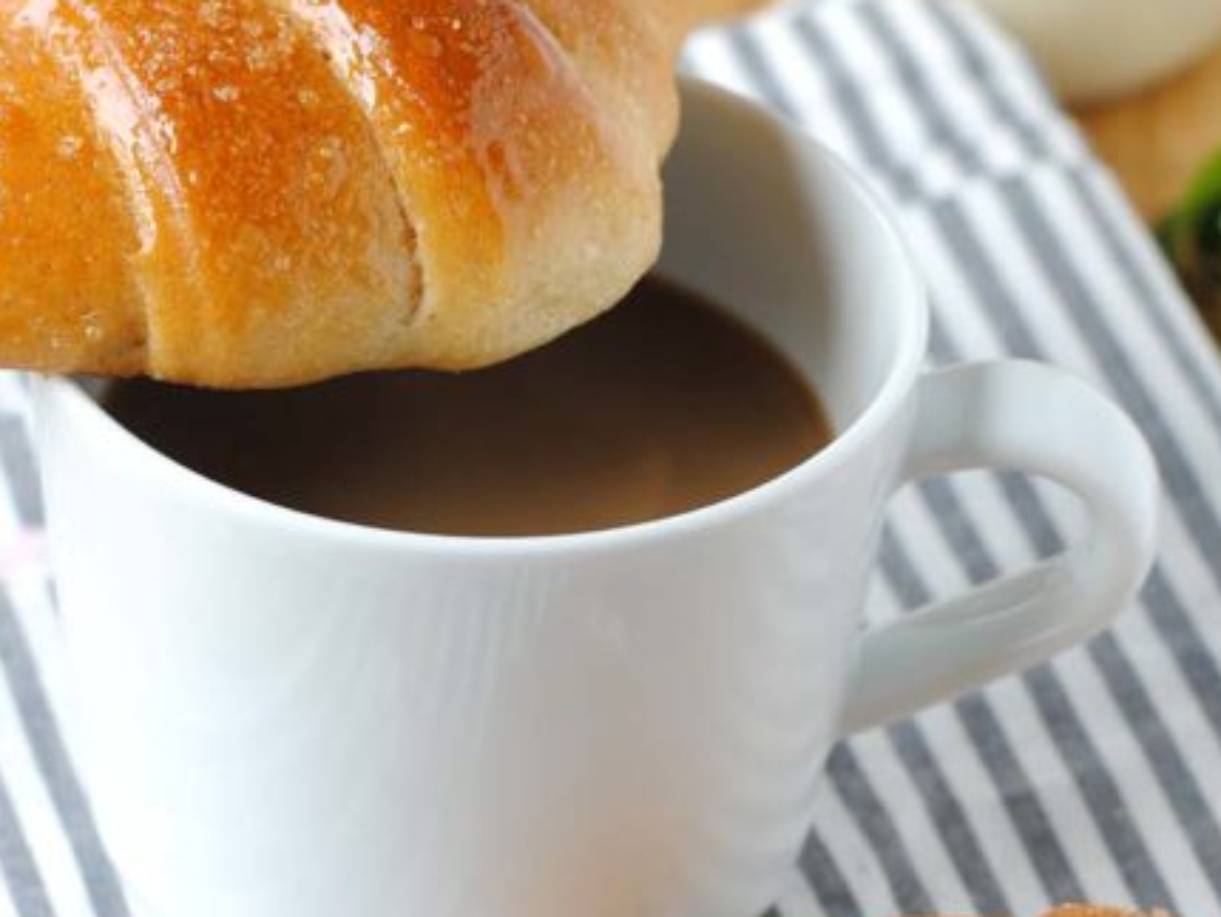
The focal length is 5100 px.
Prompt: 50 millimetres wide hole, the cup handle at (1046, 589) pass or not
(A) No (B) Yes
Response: (B) Yes

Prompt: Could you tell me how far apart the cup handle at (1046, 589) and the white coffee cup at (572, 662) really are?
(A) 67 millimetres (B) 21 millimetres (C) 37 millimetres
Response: (A) 67 millimetres

